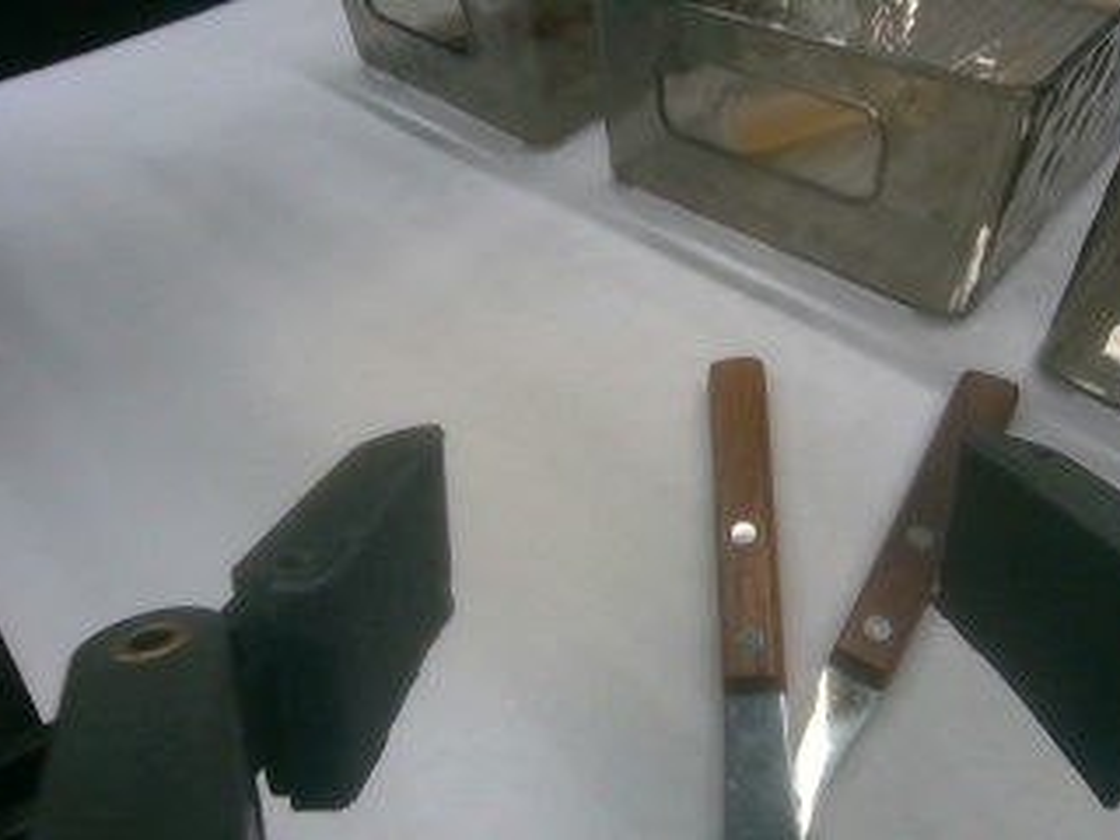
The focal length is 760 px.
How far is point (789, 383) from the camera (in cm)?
22.8
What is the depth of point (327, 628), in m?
0.07
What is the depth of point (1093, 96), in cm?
22.2
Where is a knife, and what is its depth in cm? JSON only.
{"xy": [890, 600], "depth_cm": 17.0}
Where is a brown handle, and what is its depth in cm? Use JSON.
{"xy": [754, 656], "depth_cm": 16.3}
